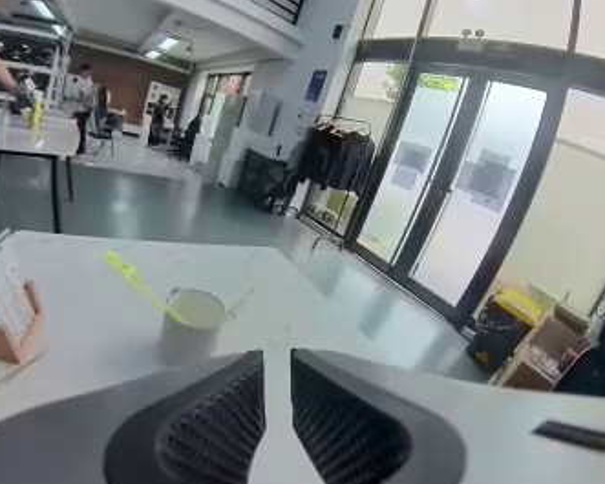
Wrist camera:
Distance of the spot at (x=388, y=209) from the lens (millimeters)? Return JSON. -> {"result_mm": 3189}
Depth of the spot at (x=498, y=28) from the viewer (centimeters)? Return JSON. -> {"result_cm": 210.3}
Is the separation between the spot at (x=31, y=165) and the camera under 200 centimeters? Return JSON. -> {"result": false}
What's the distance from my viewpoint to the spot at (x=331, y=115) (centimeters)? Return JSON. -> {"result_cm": 361.0}
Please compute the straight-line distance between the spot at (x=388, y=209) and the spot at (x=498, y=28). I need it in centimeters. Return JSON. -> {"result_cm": 236.1}
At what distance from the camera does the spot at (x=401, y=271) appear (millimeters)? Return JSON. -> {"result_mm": 3048}
